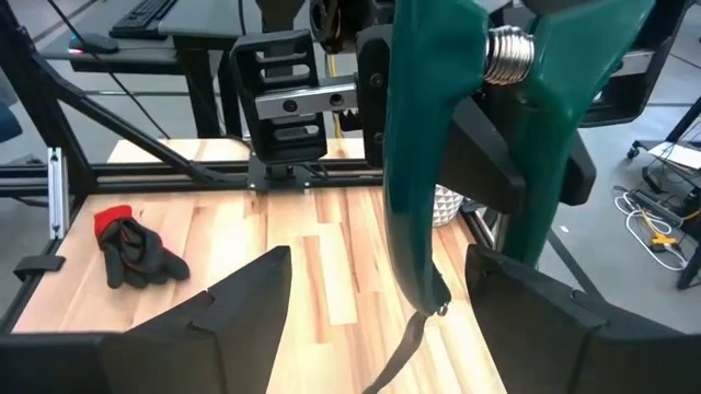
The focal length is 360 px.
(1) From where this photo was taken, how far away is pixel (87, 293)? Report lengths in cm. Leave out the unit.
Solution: 52.2
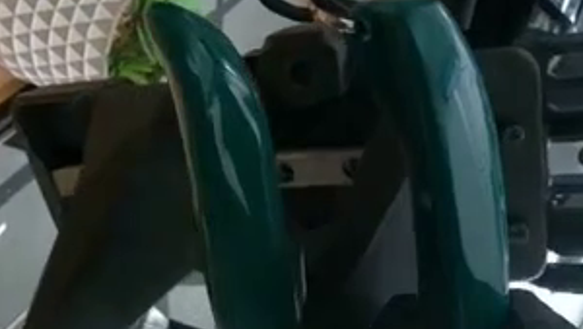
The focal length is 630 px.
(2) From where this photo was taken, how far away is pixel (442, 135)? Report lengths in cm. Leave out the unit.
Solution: 8.5
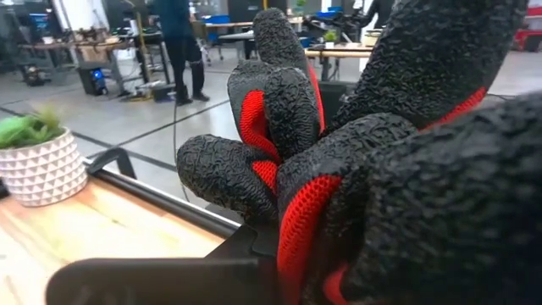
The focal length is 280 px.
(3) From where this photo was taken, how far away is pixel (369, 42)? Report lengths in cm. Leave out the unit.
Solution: 242.7
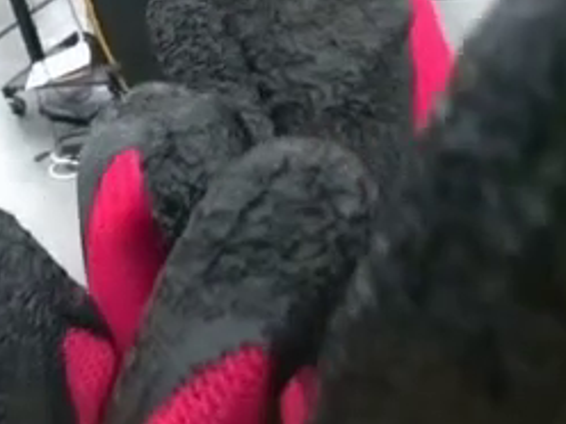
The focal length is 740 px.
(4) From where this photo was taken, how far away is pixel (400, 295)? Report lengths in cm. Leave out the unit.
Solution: 5.2
